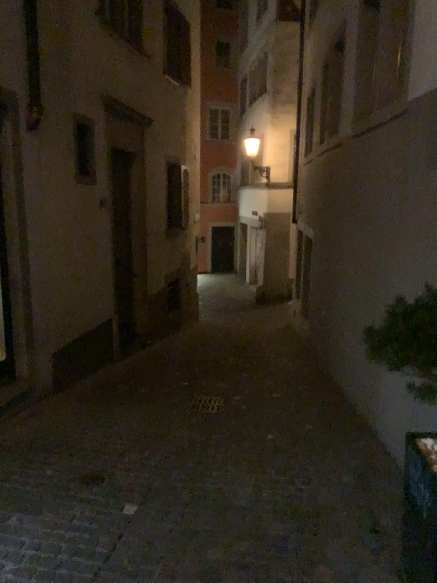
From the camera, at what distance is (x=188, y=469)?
3.62 meters

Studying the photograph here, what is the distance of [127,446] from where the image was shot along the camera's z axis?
13.0ft

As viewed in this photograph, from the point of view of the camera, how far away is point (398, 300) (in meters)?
2.10

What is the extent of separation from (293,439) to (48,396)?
8.39 ft

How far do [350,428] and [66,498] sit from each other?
2669mm

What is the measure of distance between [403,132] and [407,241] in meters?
0.86

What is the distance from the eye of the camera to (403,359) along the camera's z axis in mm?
1915

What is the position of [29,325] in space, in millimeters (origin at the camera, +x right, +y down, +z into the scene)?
(-1878, 405, 4789)

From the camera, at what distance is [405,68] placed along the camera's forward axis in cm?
362

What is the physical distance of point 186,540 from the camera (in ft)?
8.96

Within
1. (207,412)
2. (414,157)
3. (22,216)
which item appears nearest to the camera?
(414,157)

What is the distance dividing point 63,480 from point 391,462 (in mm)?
2451

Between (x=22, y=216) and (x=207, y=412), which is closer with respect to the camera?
(x=22, y=216)

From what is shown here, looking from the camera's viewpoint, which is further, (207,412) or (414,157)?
(207,412)

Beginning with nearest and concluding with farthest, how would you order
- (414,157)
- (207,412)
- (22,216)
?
(414,157) → (22,216) → (207,412)

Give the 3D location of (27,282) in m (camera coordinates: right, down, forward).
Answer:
(-1.86, -0.03, 4.69)

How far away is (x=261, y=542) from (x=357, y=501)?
82 cm

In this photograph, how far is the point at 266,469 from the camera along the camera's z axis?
3.65m

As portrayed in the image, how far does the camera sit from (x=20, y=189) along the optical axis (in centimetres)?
449

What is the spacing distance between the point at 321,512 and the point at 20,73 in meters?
4.30

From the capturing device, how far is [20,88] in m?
4.30

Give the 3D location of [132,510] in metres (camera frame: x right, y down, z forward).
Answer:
(-0.54, 1.42, 3.03)

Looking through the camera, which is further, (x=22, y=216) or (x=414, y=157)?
(x=22, y=216)
